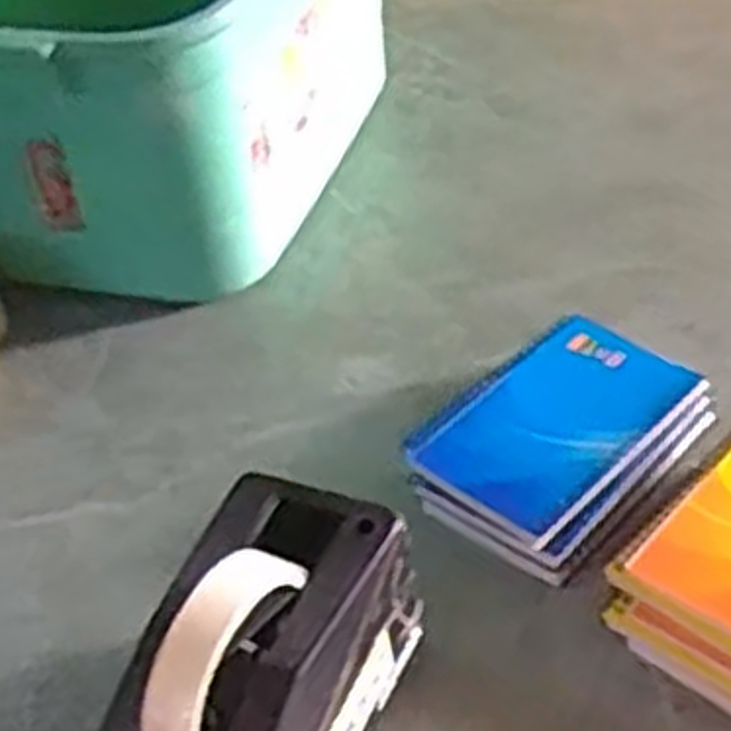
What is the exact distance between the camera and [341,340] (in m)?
0.758

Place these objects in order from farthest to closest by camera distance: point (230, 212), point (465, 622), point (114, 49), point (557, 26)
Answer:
1. point (557, 26)
2. point (230, 212)
3. point (114, 49)
4. point (465, 622)

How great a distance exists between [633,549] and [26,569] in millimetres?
304

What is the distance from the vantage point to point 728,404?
0.664 meters

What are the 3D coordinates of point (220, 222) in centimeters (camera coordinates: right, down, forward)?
(-8.8, -8.7, 78.3)

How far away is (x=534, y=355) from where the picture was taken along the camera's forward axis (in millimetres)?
681

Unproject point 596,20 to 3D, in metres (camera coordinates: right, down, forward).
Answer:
(0.188, -0.280, 1.048)

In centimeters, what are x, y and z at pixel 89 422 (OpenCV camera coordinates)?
(-15.7, 3.2, 73.7)

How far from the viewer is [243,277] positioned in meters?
0.818

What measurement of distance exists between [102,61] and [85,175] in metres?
0.109

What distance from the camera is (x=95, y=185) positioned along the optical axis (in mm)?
788

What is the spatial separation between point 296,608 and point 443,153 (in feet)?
1.566

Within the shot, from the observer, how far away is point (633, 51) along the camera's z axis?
962 millimetres

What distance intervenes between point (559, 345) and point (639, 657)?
185 mm

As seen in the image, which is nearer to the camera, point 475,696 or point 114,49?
point 475,696

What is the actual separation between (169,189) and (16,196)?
10.5 centimetres

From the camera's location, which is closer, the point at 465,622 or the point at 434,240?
the point at 465,622

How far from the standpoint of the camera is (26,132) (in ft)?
2.488

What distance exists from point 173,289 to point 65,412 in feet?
0.362

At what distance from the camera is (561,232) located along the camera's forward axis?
30.79 inches

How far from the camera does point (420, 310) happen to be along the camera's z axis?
76.2cm

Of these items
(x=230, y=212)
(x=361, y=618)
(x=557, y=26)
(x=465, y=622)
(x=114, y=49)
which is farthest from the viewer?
(x=557, y=26)
